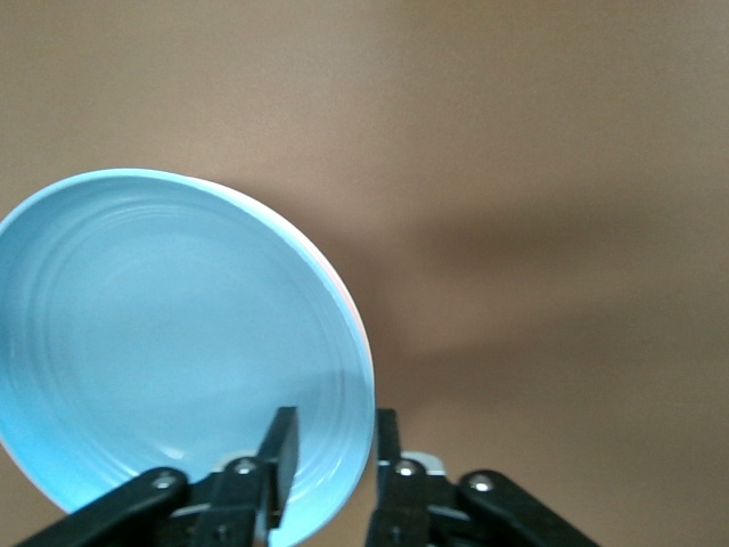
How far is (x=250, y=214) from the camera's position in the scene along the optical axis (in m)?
0.201

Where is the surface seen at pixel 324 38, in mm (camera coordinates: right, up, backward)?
(-20, 110, -203)

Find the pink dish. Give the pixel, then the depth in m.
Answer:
[358,329], 0.187 m

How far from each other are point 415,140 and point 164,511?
6.86 inches

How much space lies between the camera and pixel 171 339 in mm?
235

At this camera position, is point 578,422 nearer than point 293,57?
No

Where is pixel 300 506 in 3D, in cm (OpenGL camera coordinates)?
(-3.3, -11.3, -21.3)

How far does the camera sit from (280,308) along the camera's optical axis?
0.726 ft

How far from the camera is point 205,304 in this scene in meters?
0.229

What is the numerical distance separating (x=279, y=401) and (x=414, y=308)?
0.283 ft

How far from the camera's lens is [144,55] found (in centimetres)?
21.2

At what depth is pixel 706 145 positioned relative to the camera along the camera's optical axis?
0.196 m

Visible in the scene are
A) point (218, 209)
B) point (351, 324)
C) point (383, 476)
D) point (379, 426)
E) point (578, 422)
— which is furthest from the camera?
point (578, 422)

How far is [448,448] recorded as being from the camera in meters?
0.240

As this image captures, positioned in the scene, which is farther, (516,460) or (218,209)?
(516,460)

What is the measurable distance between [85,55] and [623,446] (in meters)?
0.338

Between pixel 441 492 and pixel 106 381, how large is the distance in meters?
0.209

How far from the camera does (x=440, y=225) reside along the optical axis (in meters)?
0.216
